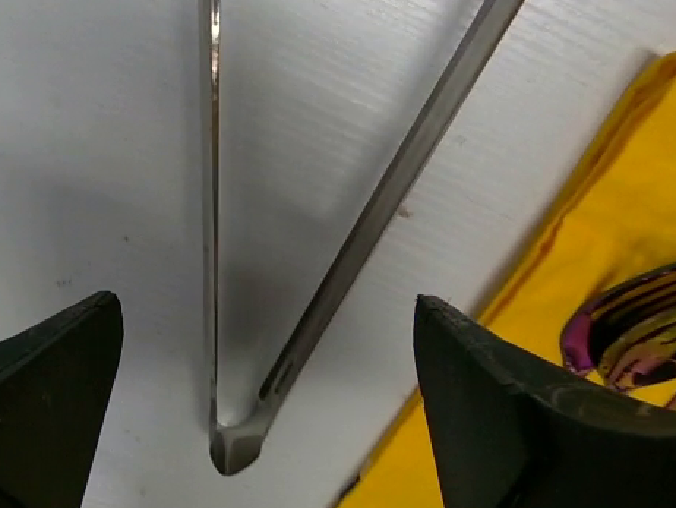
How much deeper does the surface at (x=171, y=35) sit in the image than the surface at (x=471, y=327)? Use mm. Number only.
44
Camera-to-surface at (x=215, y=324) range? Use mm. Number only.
209
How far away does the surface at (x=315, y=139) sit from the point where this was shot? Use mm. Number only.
181
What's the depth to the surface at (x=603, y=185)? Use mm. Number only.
186
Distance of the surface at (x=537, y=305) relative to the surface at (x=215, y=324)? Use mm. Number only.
115
